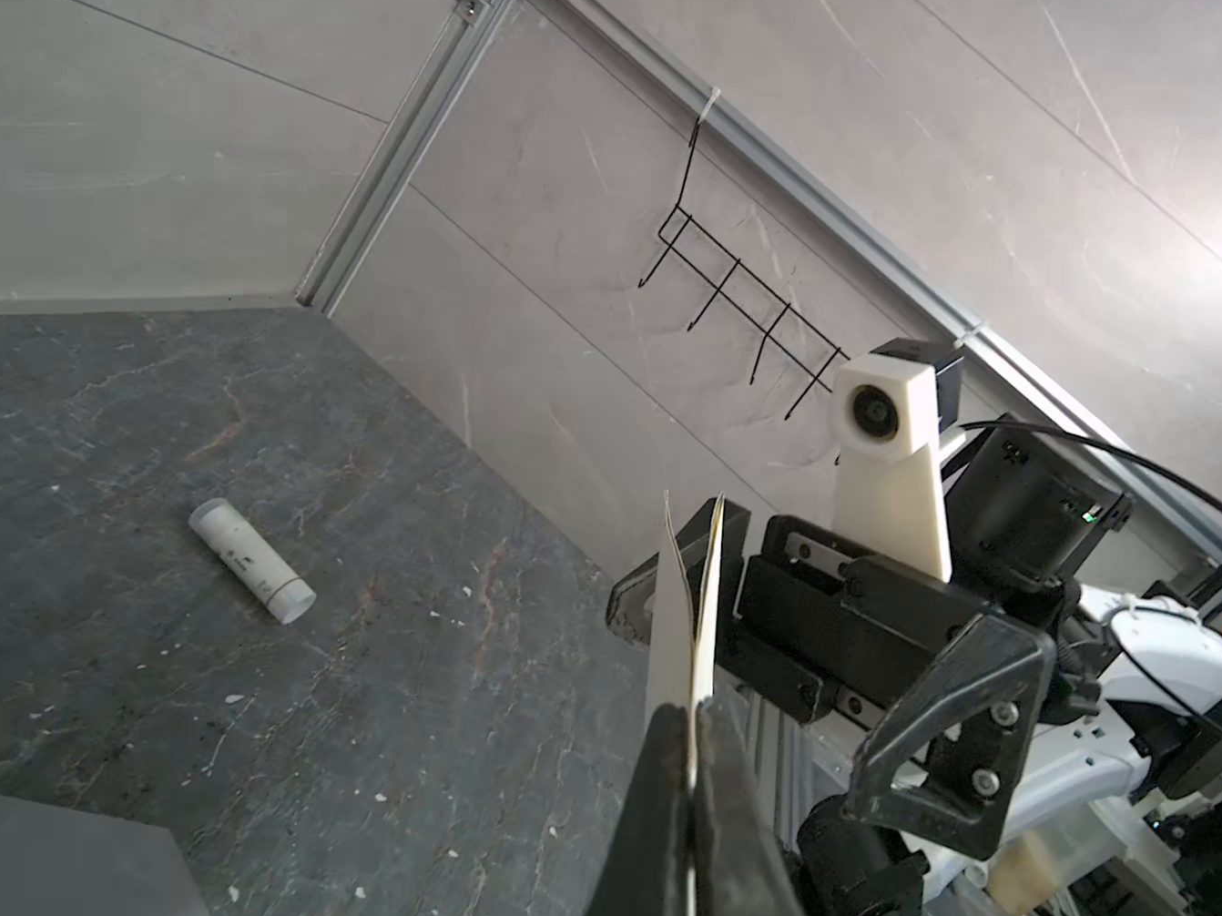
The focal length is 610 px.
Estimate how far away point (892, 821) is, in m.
0.164
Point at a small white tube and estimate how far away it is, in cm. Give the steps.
Pixel: (218, 524)
Opposite edges: (201, 505), (302, 613)
Span in the image = sqrt((302 - 201)^2 + (613 - 505)^2) = 148 px
True span: about 10.1 cm
Distance from the camera = focal length * true span / span in the image = 610 * 10.1 / 148 = 41.6 cm
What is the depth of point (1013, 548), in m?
0.274
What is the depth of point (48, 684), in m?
0.315
